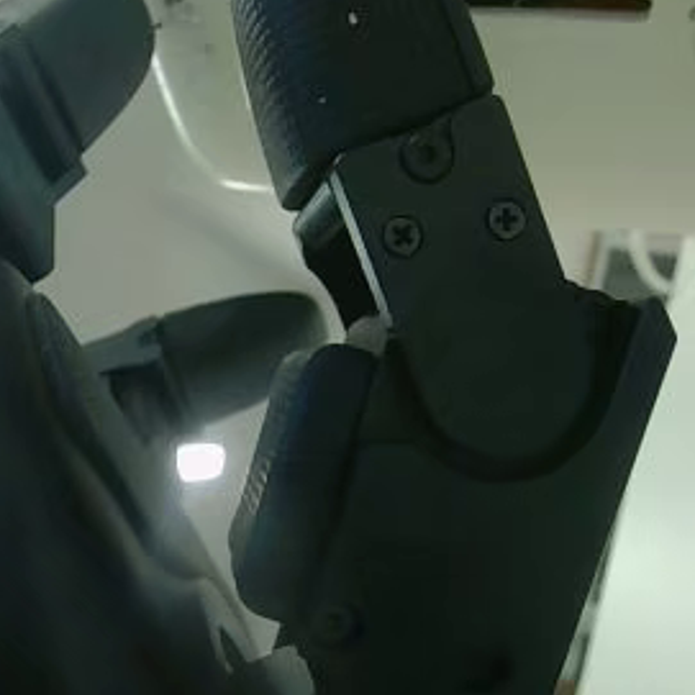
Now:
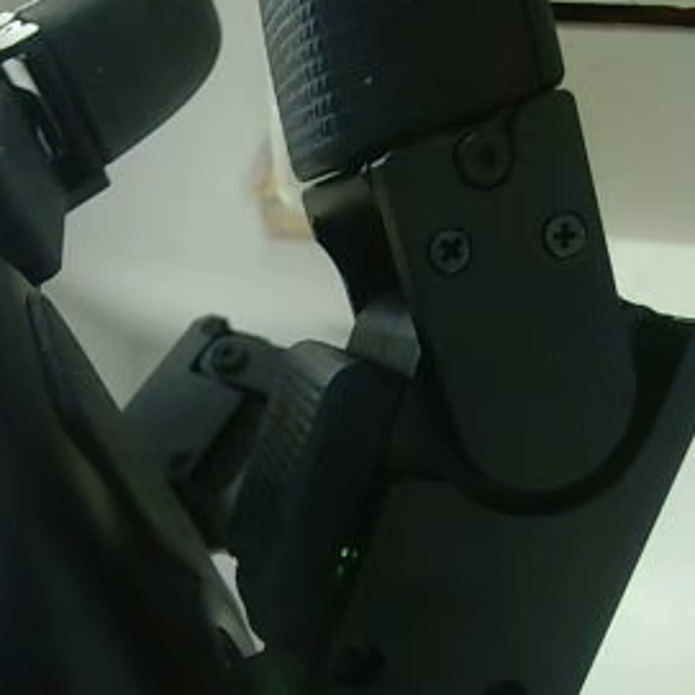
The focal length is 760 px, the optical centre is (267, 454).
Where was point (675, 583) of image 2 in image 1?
out of view
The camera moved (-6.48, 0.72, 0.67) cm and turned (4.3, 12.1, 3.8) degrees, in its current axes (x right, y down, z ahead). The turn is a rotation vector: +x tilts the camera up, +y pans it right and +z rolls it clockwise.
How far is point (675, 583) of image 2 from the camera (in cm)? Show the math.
Same point in image 1: out of view, so can't triangulate
Estimated depth ≈ 34.1 cm
